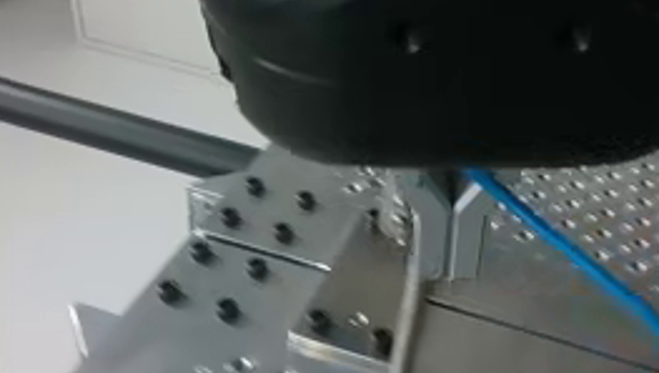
Where along the depth axis is the point at (58, 261), counting from the camera?
a. 1374 millimeters b. 2071 millimeters
a
In three-dimensional space, how far apart are the post @ (397, 371) and the point at (58, 261)?
a. 1206 millimeters b. 838 millimeters
a
From the viewpoint of this shot, is the point at (196, 364) under 200 millimeters away?
a. No b. Yes
a
